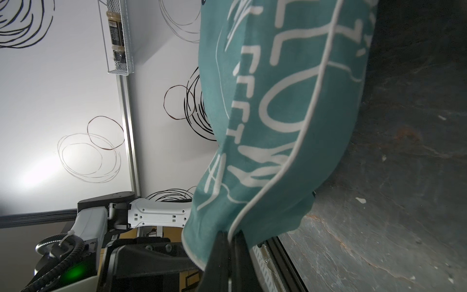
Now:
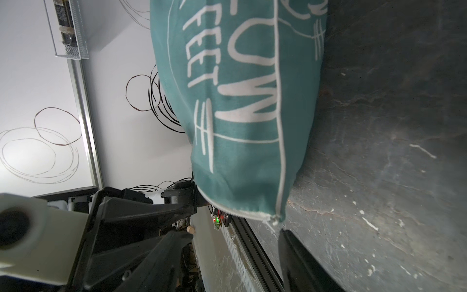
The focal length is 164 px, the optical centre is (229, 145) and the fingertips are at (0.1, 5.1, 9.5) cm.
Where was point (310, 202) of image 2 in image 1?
[377, 258]
